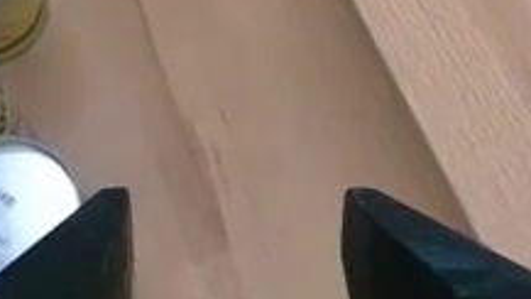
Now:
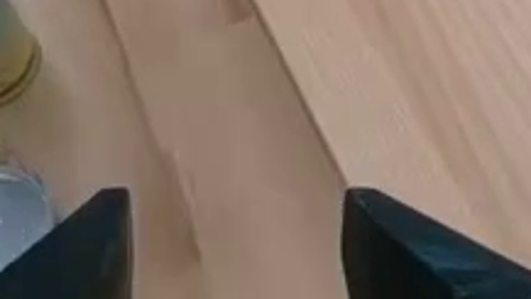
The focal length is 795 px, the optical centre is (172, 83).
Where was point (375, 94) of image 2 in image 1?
[480, 76]
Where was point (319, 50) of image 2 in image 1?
[411, 21]
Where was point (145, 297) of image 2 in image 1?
[167, 283]
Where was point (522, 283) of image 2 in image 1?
on the gripper
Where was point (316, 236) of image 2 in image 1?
hidden
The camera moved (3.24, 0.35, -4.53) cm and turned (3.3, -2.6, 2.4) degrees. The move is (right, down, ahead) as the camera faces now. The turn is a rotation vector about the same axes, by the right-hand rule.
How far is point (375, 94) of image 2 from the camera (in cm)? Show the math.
Same point in image 1: (480, 76)
Lens distortion: small
Without the rotation = (480, 76) rotated by (-3.3, 2.6, -2.4) degrees = (523, 108)
Disparity in x = 523 − 375 = 148 px
Pixels from centre = 523 − 172 = 351 px
Depth = (focal length × move right − pixels from centre × move ahead) ÷ disparity = (795 × 3.24 − 351 × (-4.53)) ÷ 148 = (2575.8 − (-1590.03)) ÷ 148 = 4165.83 ÷ 148 = 28.1 cm
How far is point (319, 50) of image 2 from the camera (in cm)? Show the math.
Same point in image 1: (411, 21)
Lens distortion: small
Without the rotation = (411, 21) rotated by (-3.3, 2.6, -2.4) degrees = (448, 56)
Disparity in x = 448 − 319 = 129 px
Pixels from centre = 448 − 172 = 276 px
Depth = (focal length × move right − pixels from centre × move ahead) ÷ disparity = (795 × 3.24 − 276 × (-4.53)) ÷ 129 = (2575.8 − (-1250.28)) ÷ 129 = 3826.08 ÷ 129 = 29.7 cm
